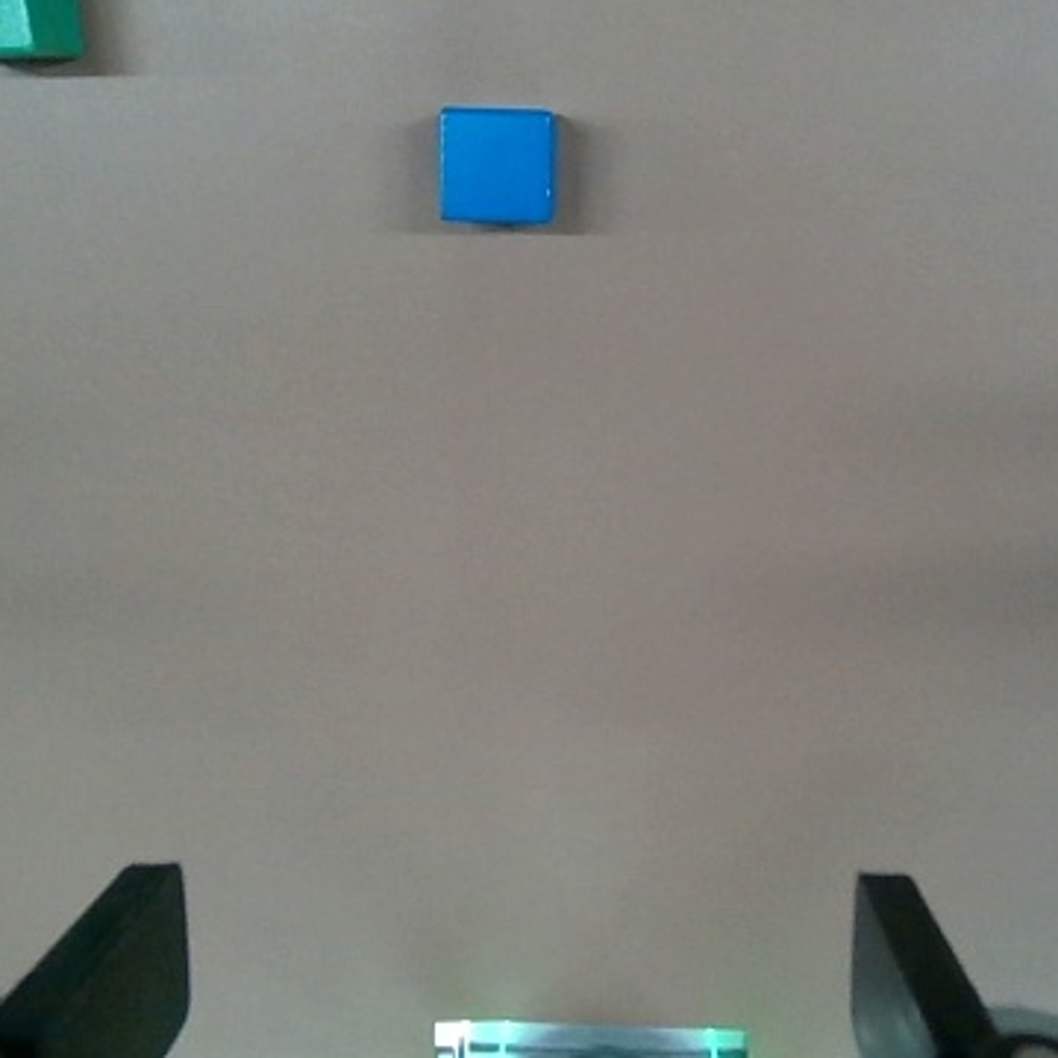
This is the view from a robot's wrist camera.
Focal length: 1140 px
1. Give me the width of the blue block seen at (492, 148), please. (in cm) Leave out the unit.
5.2
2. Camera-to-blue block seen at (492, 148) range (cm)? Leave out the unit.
51.0
